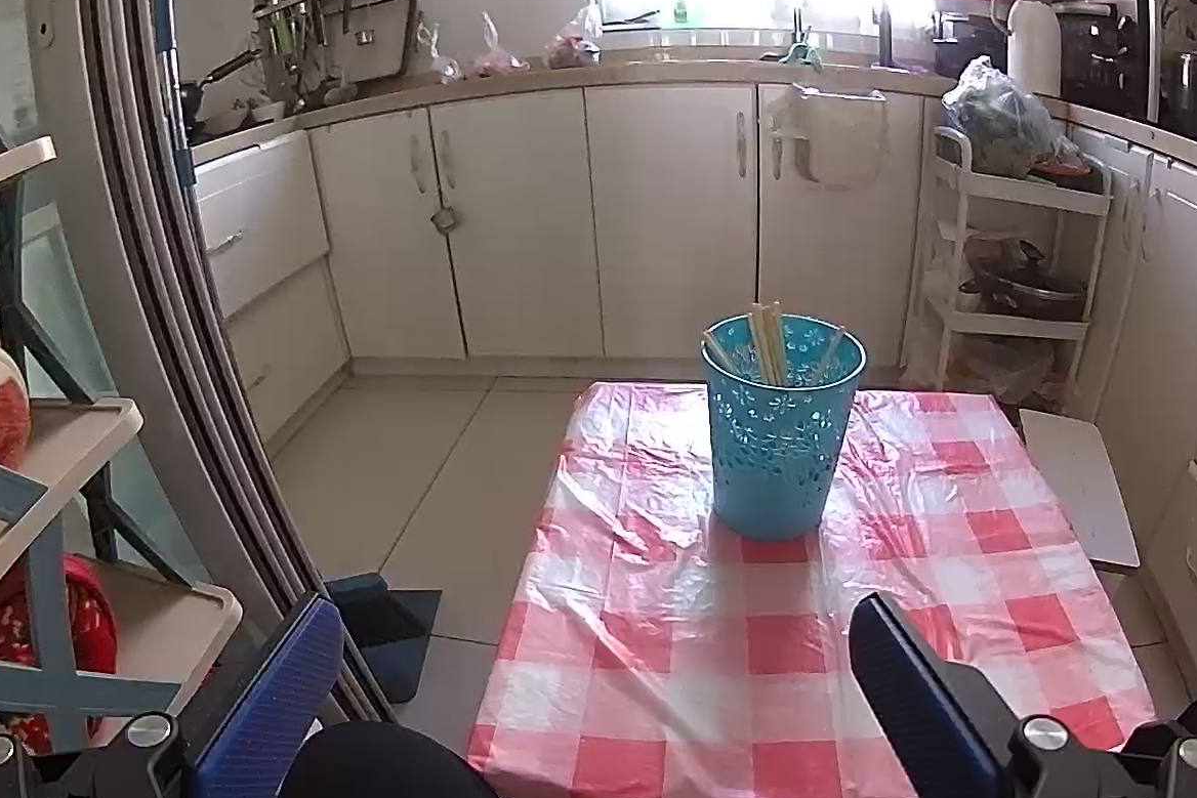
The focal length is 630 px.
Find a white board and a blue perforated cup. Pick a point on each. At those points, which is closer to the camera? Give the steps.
White board: pixel (1084, 484), depth ≈ 74.2 cm
Blue perforated cup: pixel (779, 427), depth ≈ 44.6 cm
Comparison: 44.6 < 74.2
Closer: blue perforated cup
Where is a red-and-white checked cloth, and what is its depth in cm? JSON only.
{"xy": [802, 658], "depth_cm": 41.1}
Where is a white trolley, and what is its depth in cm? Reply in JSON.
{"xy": [1013, 268], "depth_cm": 108.8}
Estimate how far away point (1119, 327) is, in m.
0.924
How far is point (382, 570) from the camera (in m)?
1.125
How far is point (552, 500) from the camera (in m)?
0.581
